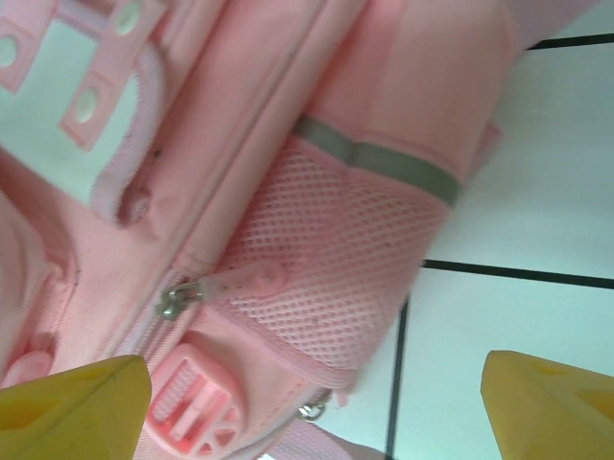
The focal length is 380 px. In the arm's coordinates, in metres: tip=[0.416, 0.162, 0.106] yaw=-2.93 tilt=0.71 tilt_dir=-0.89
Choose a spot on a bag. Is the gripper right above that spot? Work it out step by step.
Bag: at (233, 176)
Spot straight below the gripper: (358, 349)
Gap right in the image ≈ -0.034 m
Gap up in the image ≈ 0.061 m
Image right, in the arm's axes = (cos(yaw), sin(yaw)) = (cos(-2.93), sin(-2.93)) = (-0.978, -0.210)
Image up, in the arm's axes = (-sin(yaw), cos(yaw)) = (0.210, -0.978)
Move = gap right × image right + gap up × image up = -0.034 × (-0.978, -0.210) + 0.061 × (0.210, -0.978) = (0.046, -0.053) m
Target = tip + move = (0.416, 0.162) + (0.046, -0.053) = (0.462, 0.109) m
Distance to move = √(0.046² + (-0.053)²) = 0.070 m
Lined up (within 0.02 m)? 0.070 ≥ 0.02, so no
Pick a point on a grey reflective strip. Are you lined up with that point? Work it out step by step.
Grey reflective strip: at (395, 165)
Spot straight below the gripper: (358, 349)
Gap right in the image ≈ 0.019 m
Gap up in the image ≈ 0.060 m
Image right, in the arm's axes = (cos(yaw), sin(yaw)) = (cos(-2.93), sin(-2.93)) = (-0.978, -0.210)
Image up, in the arm's axes = (-sin(yaw), cos(yaw)) = (0.210, -0.978)
Move = gap right × image right + gap up × image up = 0.019 × (-0.978, -0.210) + 0.060 × (0.210, -0.978) = (-0.006, -0.063) m
Target = tip + move = (0.416, 0.162) + (-0.006, -0.063) = (0.410, 0.099) m
Distance to move = √((-0.006)² + (-0.063)²) = 0.063 m
Lined up (within 0.02 m)? 0.063 ≥ 0.02, so no
